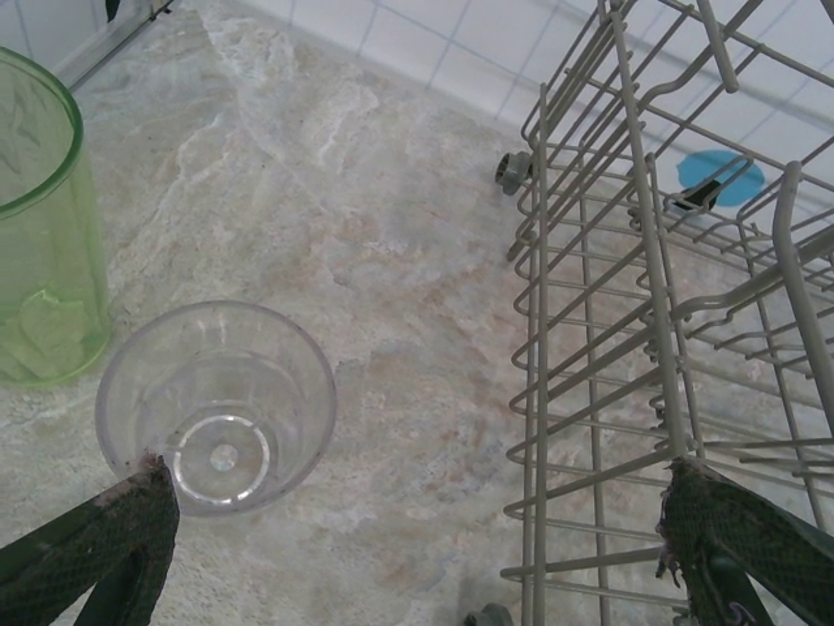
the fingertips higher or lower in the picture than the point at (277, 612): Higher.
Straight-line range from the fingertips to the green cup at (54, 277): 16.4 cm.
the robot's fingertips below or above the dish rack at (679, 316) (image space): Below.
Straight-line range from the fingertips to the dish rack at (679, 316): 12.9 cm.
